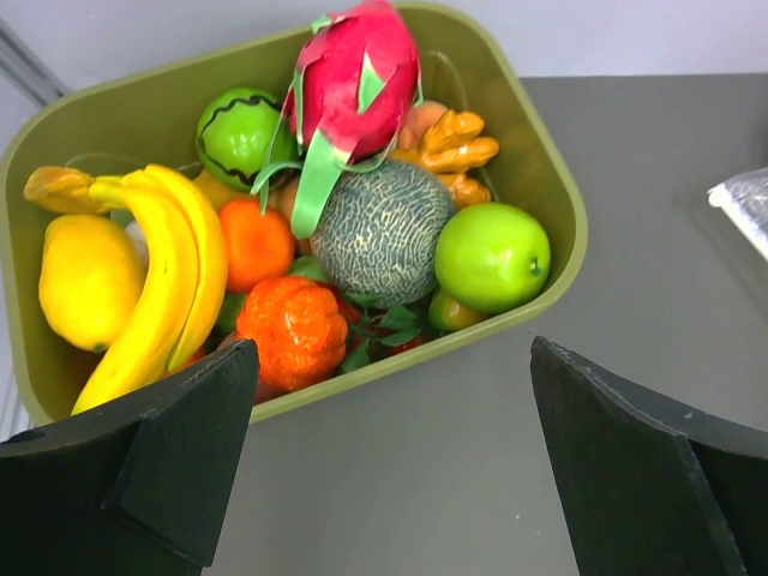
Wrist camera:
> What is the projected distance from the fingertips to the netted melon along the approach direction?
Around 16.9 cm to go.
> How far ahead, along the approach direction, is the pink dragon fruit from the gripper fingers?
Something like 22.3 cm.
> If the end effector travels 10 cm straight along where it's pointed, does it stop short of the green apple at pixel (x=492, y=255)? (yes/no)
yes
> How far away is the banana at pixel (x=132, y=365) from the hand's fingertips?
The fingertips are 20.7 cm from the banana at pixel (x=132, y=365).
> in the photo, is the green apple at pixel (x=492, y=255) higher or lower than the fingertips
In the photo, the green apple at pixel (x=492, y=255) appears higher than the fingertips.
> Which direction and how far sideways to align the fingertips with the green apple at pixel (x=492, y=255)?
6.5 cm right, roughly.
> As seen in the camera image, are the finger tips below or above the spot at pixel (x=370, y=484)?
In the camera image, the finger tips are above the spot at pixel (x=370, y=484).
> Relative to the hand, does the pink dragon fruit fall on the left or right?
I'm going with left.
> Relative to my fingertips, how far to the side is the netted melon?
Looks like 0.6 cm left.
